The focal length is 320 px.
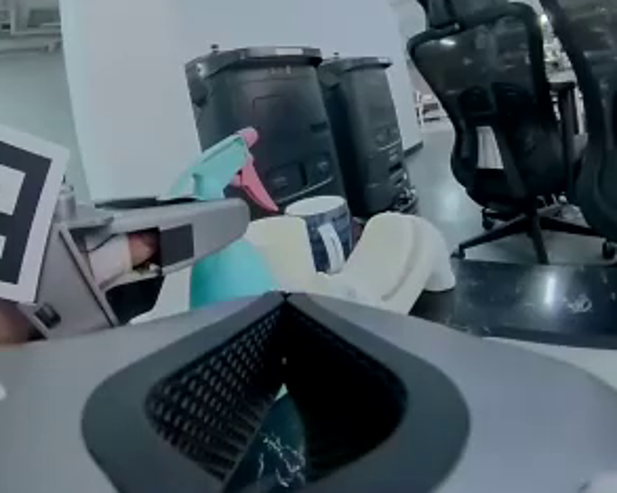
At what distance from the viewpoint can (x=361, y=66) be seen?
1.533m

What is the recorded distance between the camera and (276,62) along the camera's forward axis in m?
0.995

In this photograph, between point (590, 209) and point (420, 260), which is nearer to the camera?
point (420, 260)

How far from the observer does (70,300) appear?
12.5 cm

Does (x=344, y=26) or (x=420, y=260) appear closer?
(x=420, y=260)

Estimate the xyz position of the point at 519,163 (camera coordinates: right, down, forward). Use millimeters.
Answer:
(709, -237, 938)

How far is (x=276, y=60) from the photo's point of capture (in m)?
0.975

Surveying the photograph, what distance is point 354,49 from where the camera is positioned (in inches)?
98.57

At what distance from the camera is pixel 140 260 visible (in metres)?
0.161

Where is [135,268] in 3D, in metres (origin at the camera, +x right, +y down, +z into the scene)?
(-0.092, 0.016, 0.164)

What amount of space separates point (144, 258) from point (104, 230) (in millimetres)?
28

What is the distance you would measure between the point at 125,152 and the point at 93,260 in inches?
22.09

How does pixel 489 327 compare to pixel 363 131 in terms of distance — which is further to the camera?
pixel 363 131

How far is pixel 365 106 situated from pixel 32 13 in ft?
11.281

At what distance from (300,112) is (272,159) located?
0.229m

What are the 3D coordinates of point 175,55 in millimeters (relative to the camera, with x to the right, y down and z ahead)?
(-318, -431, 616)

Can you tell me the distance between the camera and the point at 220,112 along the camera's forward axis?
3.173 ft

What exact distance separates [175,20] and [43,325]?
77.2cm

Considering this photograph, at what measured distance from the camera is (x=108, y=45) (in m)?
0.502

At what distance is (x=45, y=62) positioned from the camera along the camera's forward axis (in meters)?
2.714

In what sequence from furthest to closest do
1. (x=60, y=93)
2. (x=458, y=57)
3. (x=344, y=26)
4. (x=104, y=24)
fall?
1. (x=60, y=93)
2. (x=344, y=26)
3. (x=458, y=57)
4. (x=104, y=24)

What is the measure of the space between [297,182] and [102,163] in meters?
0.699

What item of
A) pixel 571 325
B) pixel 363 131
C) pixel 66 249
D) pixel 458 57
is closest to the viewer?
pixel 66 249
